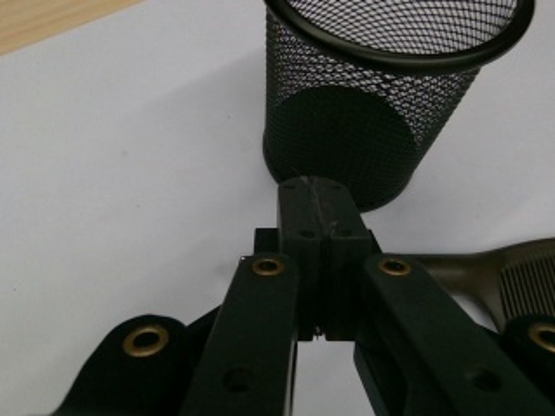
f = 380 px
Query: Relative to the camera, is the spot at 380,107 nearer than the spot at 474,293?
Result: yes
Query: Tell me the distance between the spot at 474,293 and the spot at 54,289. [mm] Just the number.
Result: 187
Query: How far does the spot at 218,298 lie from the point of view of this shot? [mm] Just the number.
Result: 170
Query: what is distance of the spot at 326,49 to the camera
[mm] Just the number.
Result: 108
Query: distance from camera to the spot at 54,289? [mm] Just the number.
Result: 169
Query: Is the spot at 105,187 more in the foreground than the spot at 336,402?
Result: no
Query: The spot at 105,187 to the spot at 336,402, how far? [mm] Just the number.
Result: 149
